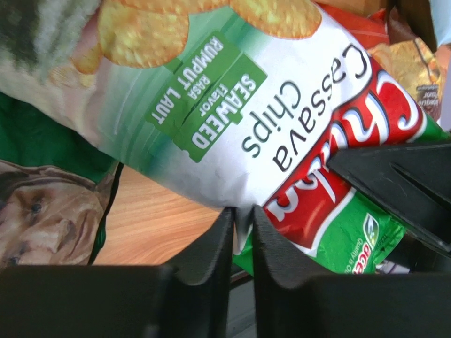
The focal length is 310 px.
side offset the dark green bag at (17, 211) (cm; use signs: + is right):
-10.2
